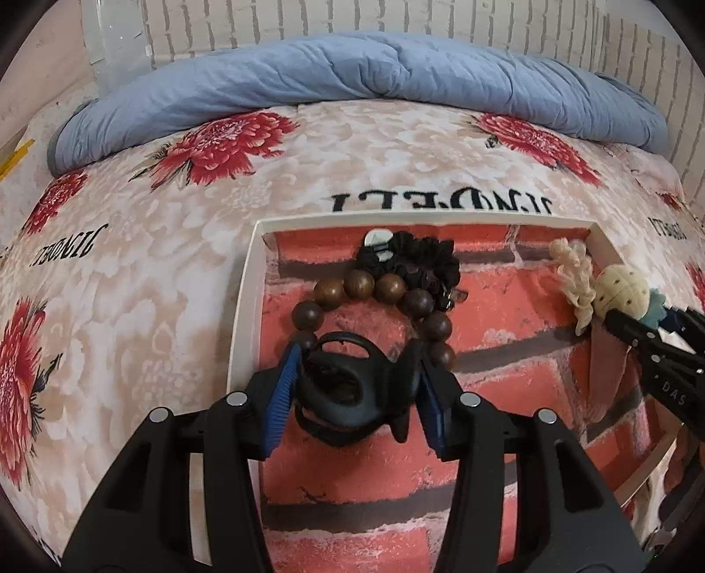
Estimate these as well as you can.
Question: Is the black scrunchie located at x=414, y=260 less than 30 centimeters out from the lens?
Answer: yes

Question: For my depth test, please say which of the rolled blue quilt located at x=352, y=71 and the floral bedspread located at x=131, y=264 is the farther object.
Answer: the rolled blue quilt

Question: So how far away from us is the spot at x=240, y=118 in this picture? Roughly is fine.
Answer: 42 centimeters

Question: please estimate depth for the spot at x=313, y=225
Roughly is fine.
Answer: 18 centimeters

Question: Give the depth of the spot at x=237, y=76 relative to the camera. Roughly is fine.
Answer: 38 centimeters

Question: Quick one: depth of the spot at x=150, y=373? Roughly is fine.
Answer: 14 centimeters

